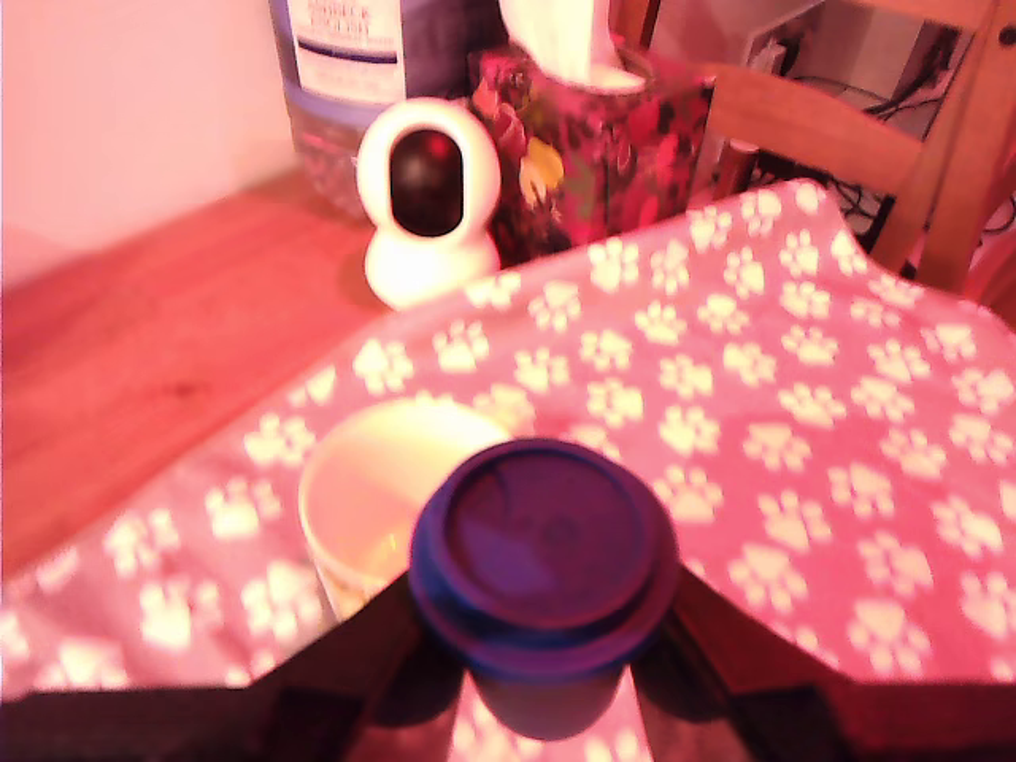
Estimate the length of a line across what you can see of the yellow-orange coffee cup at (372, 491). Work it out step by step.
Actual size ≈ 7.8 cm
Endpoints: (316, 565), (441, 404)
Apparent size = √((441 - 316)² + (565 - 404)²) = 204 px
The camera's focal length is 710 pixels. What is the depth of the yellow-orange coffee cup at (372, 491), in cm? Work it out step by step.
Distance from the camera = focal length × actual size / apparent size = 710 × 7.8 / 204 = 27.1 cm
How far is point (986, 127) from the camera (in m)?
0.48
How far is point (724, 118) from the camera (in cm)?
68.2
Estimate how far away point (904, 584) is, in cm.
32.4
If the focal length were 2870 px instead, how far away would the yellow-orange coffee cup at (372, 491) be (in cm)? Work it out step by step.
Distance from the camera = focal length × actual size / apparent size = 2870 × 7.8 / 204 = 109.7 cm
